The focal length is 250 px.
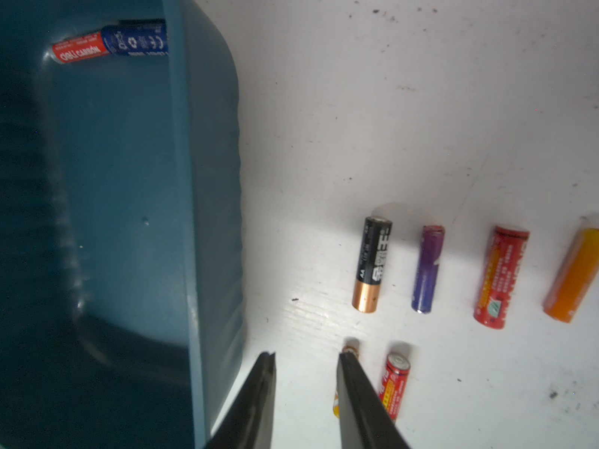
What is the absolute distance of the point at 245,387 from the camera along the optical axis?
0.077 metres

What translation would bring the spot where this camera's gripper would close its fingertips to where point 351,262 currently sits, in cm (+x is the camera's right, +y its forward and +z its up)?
(2.9, 4.8, 3.0)

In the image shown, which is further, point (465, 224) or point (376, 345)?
point (376, 345)

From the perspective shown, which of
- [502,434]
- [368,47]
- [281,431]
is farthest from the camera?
[281,431]

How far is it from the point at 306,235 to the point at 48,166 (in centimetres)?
17.7

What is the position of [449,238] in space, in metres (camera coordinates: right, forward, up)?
(0.078, 0.130, -0.007)

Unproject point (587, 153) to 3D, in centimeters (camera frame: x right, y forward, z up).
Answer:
(12.8, 11.1, 2.9)

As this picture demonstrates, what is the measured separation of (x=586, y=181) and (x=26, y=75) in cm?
30.5

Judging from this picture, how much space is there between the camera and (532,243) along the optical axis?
0.123 m

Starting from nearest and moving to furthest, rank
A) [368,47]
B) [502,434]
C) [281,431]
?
[368,47] → [502,434] → [281,431]

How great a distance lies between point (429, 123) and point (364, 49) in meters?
0.046

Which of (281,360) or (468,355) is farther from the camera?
(281,360)

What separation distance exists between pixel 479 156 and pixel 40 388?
0.914 ft

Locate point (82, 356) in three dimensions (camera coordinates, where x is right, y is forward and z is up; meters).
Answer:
(-0.158, 0.183, -0.089)

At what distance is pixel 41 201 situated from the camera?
0.164 metres

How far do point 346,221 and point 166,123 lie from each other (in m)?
0.118

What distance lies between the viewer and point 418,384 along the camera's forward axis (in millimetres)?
150

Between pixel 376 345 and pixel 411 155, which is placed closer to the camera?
pixel 411 155

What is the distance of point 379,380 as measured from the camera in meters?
0.155

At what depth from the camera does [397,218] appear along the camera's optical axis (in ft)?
0.439

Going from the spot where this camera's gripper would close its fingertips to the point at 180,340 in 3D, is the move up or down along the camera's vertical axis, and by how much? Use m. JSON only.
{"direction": "down", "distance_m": 0.026}

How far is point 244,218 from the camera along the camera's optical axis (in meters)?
0.152

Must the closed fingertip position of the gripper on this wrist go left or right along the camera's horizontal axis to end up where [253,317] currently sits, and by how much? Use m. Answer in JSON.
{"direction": "left", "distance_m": 0.031}

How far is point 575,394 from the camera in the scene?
0.435ft

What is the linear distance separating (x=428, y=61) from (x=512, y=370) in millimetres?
156

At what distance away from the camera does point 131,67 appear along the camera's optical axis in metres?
0.145

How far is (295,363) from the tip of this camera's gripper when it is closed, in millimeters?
79
